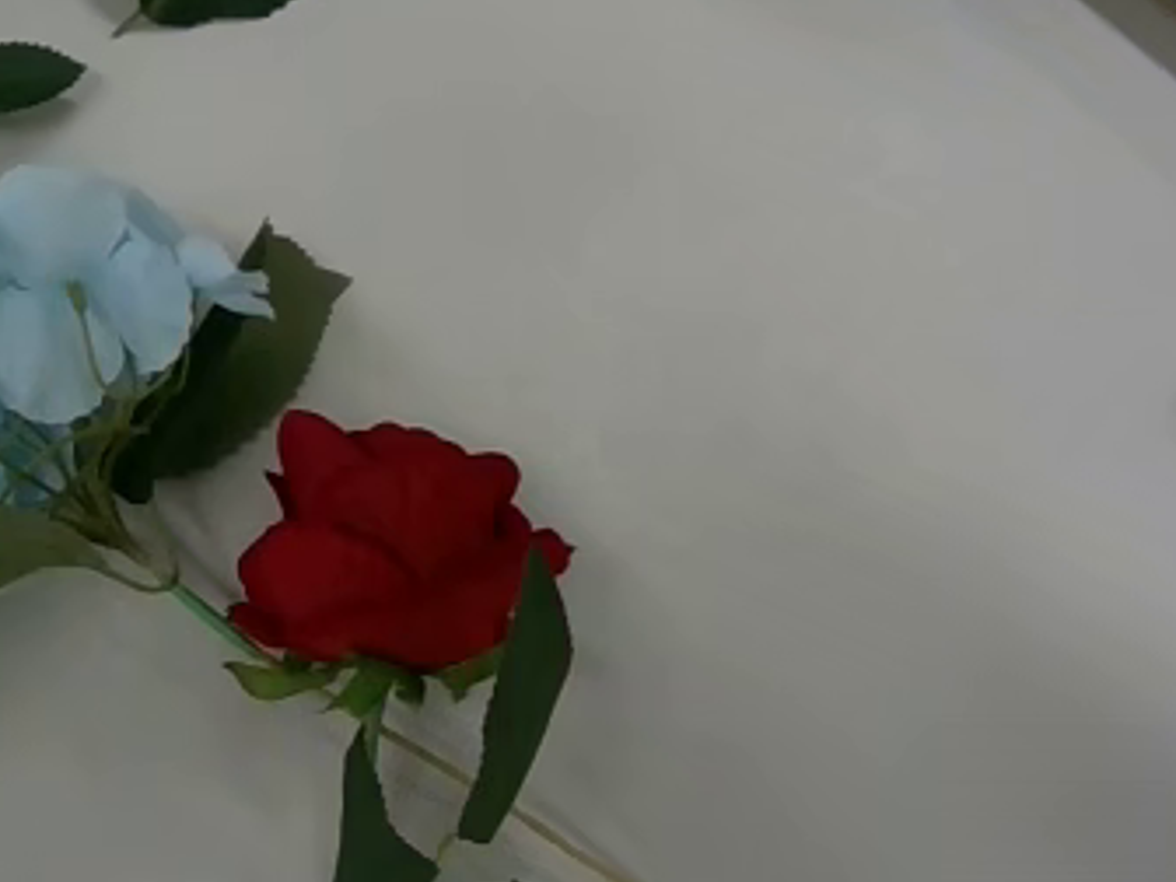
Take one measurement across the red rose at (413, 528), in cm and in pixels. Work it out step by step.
Physical size ≈ 6.1 cm
Endpoints: (378, 660), (439, 437)
Size in the image = √((439 − 378)² + (660 − 437)²) = 231 px
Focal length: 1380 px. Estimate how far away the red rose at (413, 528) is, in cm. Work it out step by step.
Depth = focal length × physical size / size in the image = 1380 × 6.1 / 231 = 36.4 cm
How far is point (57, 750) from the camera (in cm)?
38.4
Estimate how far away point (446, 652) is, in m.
0.361
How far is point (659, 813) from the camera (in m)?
0.407
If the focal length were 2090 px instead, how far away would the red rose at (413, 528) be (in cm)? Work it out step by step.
Depth = focal length × physical size / size in the image = 2090 × 6.1 / 231 = 55.2 cm
